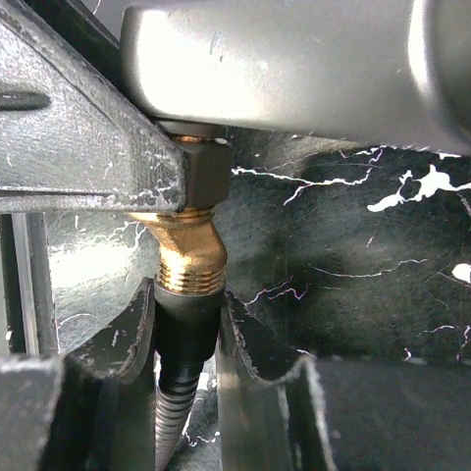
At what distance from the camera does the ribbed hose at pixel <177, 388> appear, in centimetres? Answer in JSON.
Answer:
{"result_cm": 12.4}
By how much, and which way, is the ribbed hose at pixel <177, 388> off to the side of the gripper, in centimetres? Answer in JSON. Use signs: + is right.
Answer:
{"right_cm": -0.4}
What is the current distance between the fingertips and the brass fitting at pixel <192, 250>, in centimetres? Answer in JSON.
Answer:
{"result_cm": 4.9}
